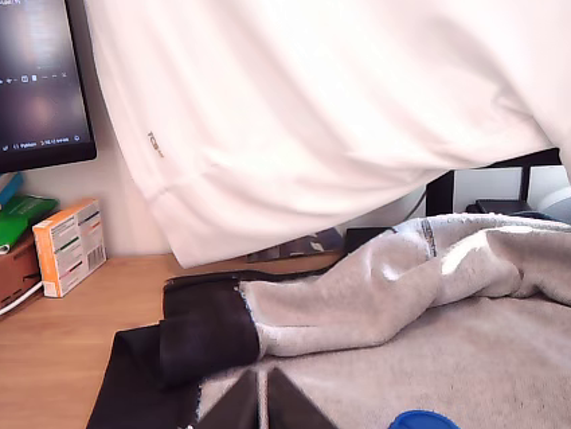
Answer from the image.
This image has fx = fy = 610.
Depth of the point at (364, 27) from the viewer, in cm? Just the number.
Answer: 44.3
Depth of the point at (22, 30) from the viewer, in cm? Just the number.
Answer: 50.1
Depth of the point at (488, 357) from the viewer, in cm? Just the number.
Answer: 42.1
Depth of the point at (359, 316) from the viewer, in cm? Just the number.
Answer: 46.0
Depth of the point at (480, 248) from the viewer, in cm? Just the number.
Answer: 48.2
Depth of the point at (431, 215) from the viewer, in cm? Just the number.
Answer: 54.9
